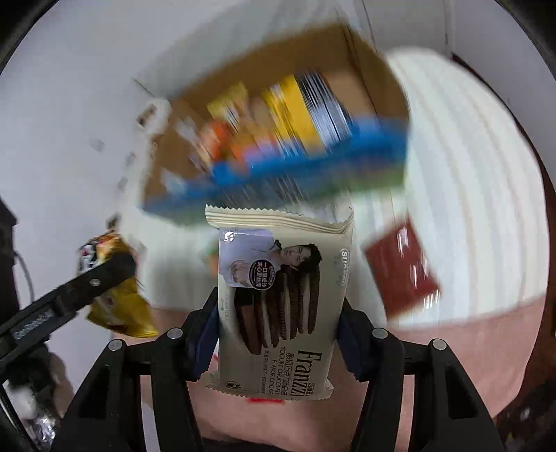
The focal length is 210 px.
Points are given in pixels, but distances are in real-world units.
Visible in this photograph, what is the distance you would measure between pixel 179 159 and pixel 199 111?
0.136 metres

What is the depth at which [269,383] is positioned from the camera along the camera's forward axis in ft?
0.301

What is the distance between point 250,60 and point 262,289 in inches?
15.18

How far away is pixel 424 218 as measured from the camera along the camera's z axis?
186 mm

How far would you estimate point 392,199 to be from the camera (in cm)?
20.9

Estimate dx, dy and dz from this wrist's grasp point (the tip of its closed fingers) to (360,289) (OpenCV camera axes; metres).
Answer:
(0.090, 0.022, 0.082)

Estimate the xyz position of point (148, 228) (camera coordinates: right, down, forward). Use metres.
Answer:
(-0.260, -0.013, 0.385)

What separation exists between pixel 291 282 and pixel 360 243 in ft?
0.509

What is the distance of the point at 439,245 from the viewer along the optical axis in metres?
0.173

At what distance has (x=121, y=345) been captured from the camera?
0.060 metres

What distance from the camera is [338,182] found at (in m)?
0.213

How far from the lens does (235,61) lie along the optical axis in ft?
0.931

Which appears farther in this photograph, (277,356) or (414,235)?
(414,235)

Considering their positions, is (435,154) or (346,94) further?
(346,94)

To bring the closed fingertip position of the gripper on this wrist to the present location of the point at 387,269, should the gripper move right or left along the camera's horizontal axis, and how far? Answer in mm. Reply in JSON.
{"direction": "right", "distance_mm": 115}

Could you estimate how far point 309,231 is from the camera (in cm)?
9.0

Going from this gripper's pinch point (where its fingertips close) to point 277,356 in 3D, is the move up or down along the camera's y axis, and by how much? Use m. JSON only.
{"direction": "down", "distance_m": 0.022}

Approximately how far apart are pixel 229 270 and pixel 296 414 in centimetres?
25.8

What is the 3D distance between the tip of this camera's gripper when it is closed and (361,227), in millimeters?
139

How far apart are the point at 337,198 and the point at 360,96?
17.1 centimetres

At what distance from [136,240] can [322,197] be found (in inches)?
15.58

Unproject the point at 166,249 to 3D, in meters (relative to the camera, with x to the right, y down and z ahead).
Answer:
(-0.197, 0.025, 0.354)

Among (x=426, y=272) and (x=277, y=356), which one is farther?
(x=426, y=272)

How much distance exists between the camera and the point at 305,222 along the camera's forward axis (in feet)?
0.300

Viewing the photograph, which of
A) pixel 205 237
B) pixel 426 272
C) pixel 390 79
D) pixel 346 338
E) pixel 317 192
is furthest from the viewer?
pixel 205 237

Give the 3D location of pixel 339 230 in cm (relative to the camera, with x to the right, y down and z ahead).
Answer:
(2.8, -0.2, 9.0)

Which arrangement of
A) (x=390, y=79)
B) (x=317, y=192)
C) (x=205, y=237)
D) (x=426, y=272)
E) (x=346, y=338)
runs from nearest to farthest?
(x=346, y=338) → (x=390, y=79) → (x=426, y=272) → (x=317, y=192) → (x=205, y=237)
